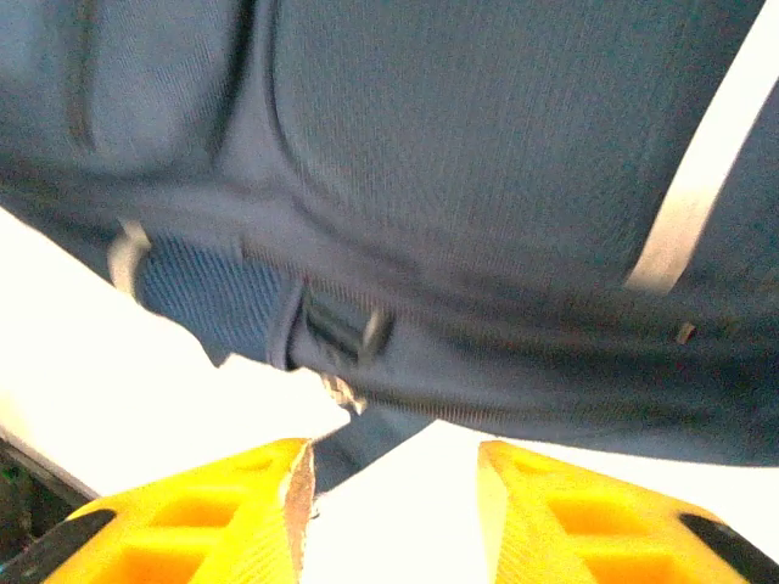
Before approaching the bag at (463,183), the arm must first move 1.7 cm right and 4.3 cm up.
The side-to-side move that centers the gripper on the strap at (359,444) is 1.5 cm left.
The remaining forward travel before the fingers are even with the strap at (359,444) is 9.5 cm.
